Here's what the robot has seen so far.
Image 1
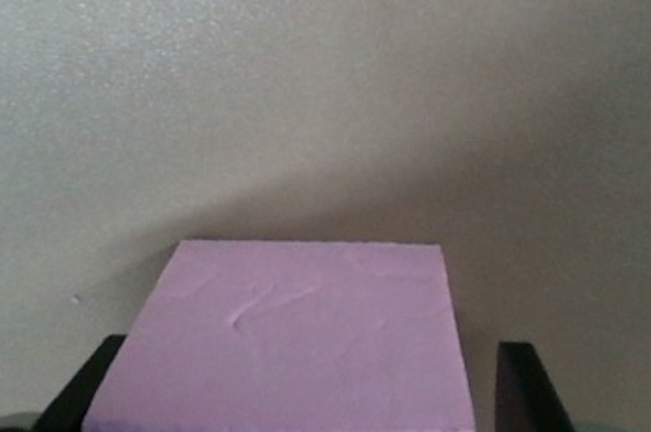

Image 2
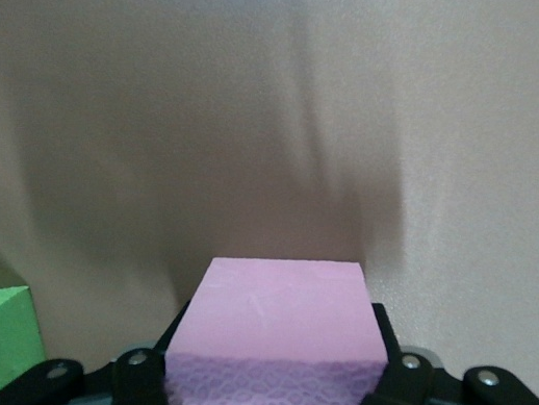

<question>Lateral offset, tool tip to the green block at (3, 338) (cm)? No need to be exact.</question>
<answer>Left by 11 centimeters</answer>
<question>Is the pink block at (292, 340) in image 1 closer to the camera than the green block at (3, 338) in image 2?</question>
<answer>Yes</answer>
